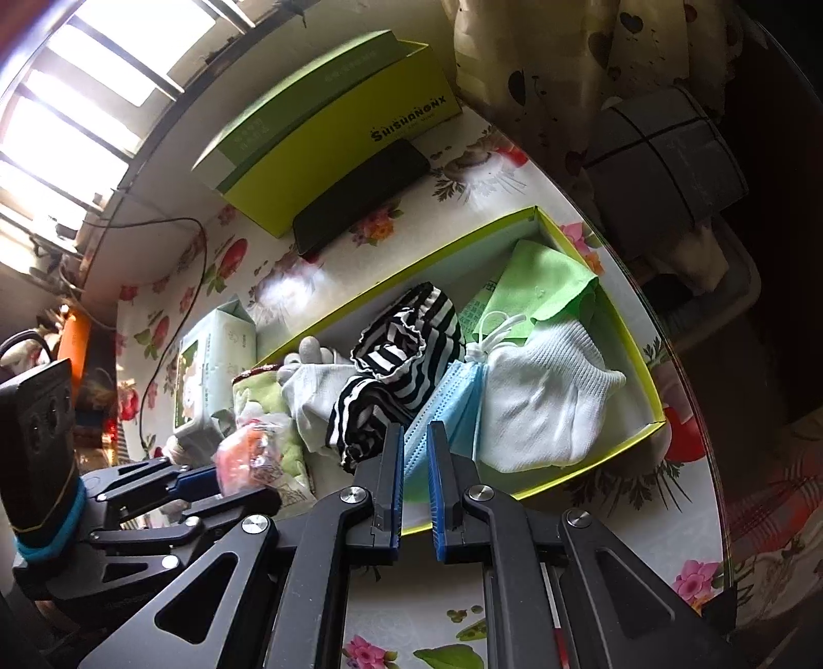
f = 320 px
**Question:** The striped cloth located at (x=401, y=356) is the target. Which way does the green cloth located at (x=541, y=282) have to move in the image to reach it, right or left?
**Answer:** left

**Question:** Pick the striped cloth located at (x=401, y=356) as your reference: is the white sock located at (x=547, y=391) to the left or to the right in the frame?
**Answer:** right

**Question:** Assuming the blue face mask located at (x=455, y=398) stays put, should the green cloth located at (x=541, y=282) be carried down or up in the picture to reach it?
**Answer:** down

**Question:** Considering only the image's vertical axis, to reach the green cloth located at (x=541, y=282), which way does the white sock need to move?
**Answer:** up

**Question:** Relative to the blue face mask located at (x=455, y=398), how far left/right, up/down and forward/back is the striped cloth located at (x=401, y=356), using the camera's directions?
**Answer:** 28 mm to the left, 21 mm up, 22 mm forward

